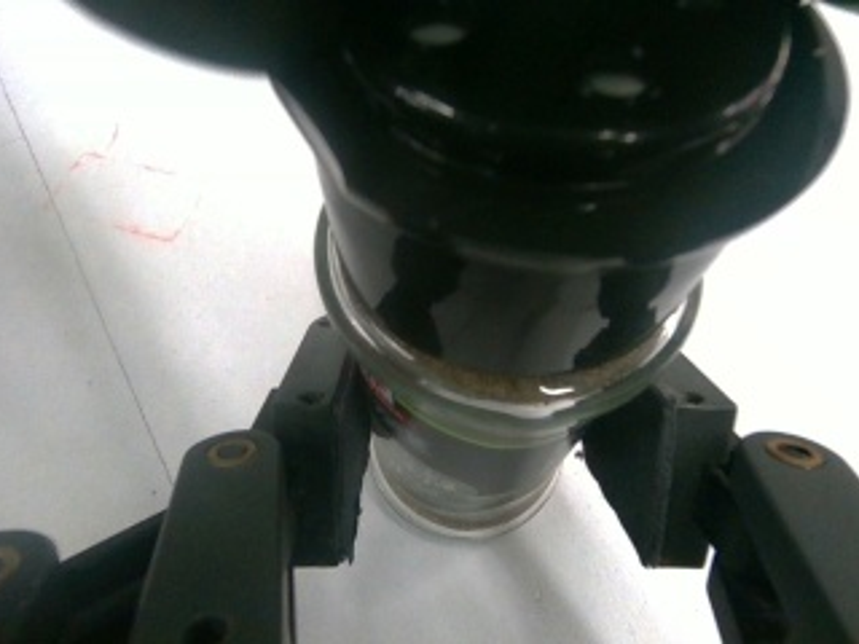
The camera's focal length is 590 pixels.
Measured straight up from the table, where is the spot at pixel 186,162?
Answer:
0 mm.
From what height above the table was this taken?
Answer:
130 mm.
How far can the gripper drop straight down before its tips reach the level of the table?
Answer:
28 mm.
